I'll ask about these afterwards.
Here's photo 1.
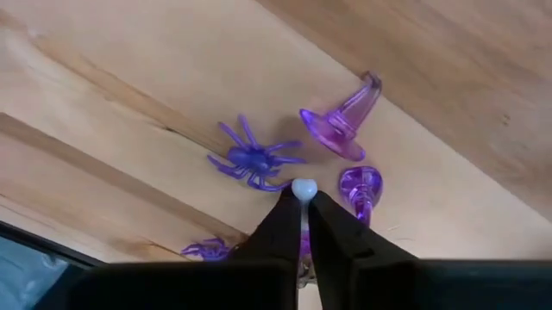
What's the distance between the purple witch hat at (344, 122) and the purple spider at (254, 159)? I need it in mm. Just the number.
34

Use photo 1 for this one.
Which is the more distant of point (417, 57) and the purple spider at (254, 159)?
purple spider at (254, 159)

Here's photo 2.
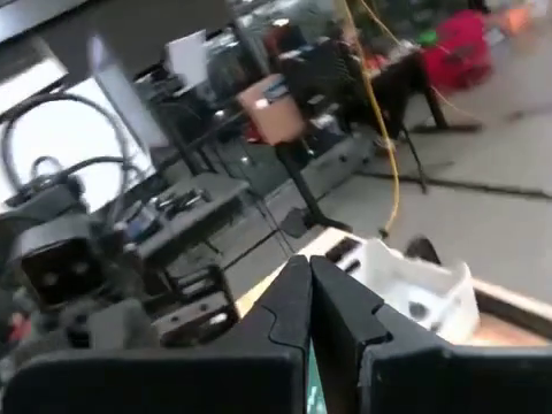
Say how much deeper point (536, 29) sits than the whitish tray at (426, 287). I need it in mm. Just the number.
3511

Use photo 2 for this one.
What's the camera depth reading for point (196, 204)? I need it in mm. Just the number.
1056

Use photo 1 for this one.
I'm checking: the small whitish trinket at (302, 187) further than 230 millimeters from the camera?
no

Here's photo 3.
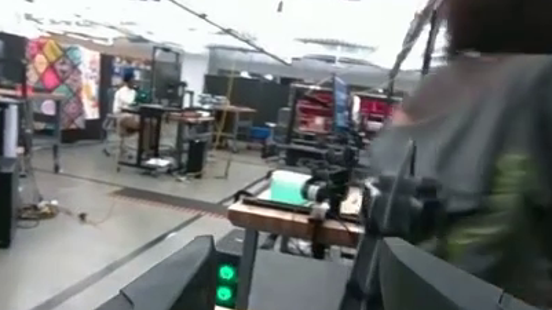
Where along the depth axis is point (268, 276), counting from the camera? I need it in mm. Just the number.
1673

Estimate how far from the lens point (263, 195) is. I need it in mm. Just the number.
2087

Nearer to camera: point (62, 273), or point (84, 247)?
point (62, 273)

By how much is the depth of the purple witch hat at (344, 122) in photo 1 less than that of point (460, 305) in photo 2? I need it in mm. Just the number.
355

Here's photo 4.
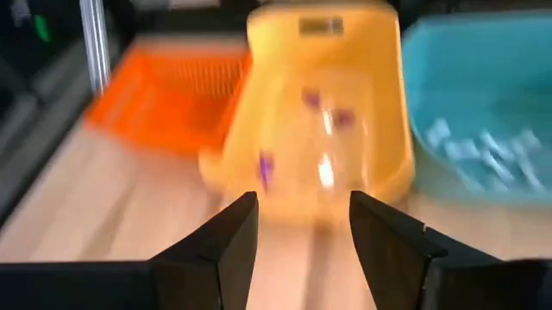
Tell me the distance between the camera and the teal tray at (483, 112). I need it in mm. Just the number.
267

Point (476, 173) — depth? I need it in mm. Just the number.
236

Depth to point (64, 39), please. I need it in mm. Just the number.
479

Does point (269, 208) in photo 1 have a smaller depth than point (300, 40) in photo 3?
yes

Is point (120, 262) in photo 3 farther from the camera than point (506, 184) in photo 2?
yes

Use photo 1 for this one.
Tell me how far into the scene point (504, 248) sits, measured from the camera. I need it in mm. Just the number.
108

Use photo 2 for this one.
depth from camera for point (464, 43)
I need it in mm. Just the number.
3501

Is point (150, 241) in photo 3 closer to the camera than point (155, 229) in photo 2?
no

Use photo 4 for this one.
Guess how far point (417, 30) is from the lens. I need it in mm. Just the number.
232

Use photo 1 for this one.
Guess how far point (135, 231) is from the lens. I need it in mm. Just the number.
141

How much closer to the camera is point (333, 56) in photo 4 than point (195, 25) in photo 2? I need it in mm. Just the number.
3009

